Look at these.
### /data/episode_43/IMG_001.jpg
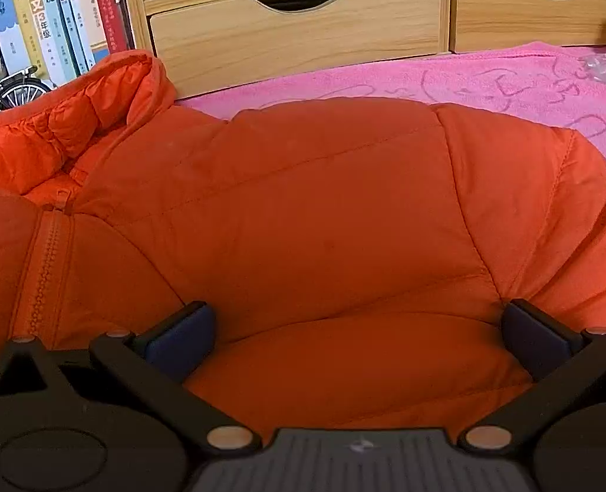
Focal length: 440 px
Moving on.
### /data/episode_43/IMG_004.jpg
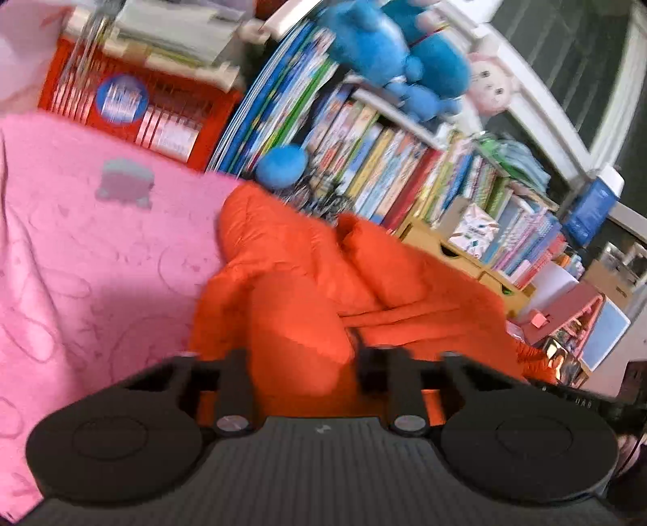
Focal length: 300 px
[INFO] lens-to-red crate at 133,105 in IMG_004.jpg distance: 35 cm
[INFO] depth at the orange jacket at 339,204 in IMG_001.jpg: 15 cm
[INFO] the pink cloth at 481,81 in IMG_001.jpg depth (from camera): 30 cm
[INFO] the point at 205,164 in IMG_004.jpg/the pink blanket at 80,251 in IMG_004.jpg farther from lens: the point at 205,164 in IMG_004.jpg
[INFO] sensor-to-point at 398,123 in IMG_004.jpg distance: 49 cm
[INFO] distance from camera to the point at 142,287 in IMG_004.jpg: 18 cm
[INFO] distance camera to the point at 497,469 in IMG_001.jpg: 5 cm
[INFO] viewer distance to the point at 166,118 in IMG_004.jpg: 37 cm
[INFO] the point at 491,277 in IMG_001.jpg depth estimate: 14 cm
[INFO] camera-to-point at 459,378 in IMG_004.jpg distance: 8 cm
